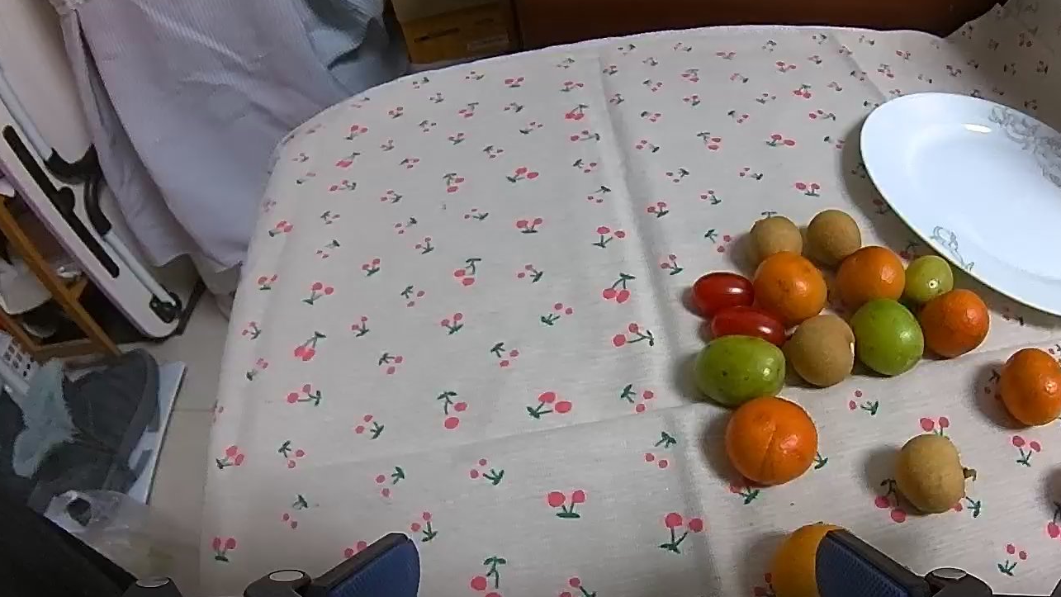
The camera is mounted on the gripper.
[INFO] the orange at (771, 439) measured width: 3.3 centimeters.
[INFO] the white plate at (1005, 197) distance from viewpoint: 30.5 centimeters.
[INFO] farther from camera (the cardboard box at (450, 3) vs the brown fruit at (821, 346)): The cardboard box.
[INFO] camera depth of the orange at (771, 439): 20.8 centimeters.
